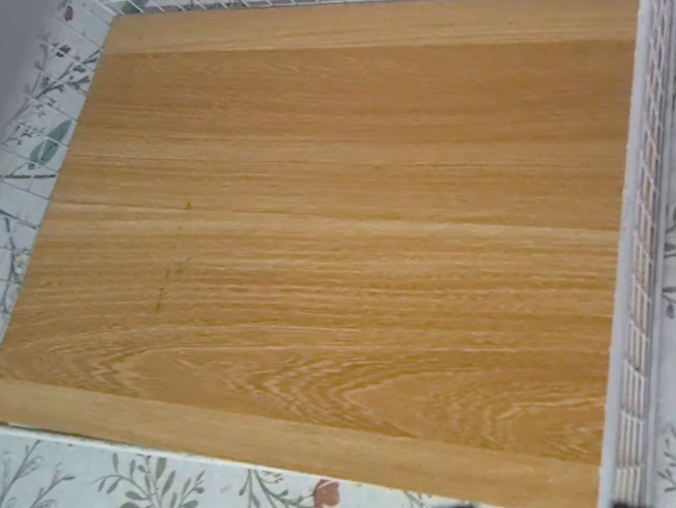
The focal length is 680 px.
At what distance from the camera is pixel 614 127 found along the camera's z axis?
0.24 metres

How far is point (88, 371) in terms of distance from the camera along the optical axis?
0.34m

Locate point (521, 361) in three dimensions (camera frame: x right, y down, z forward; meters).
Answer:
(0.067, 0.037, 0.243)

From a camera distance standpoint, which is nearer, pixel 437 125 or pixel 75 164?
pixel 437 125

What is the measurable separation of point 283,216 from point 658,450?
0.18 m

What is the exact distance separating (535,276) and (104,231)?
0.21 metres

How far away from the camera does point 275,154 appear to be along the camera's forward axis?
1.068ft

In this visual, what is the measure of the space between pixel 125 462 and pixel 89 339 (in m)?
0.05

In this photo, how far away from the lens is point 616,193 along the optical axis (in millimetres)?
237

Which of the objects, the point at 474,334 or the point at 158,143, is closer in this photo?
the point at 474,334

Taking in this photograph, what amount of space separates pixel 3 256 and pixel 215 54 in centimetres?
14.7

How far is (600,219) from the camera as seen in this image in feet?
0.78

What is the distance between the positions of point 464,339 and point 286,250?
0.297 ft

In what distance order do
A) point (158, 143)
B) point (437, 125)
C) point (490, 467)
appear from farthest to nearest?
1. point (158, 143)
2. point (437, 125)
3. point (490, 467)

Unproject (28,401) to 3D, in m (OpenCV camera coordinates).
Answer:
(-0.125, 0.056, 0.356)

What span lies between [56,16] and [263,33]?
157 mm

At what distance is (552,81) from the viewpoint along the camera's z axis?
0.855 ft

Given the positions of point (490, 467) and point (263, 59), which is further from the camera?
point (263, 59)

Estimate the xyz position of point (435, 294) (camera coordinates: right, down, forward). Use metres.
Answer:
(0.039, 0.014, 0.267)

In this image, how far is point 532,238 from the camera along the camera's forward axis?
0.25 m

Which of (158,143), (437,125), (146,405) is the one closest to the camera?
(437,125)

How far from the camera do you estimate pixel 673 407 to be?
22.4cm

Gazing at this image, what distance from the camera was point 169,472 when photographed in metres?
0.33
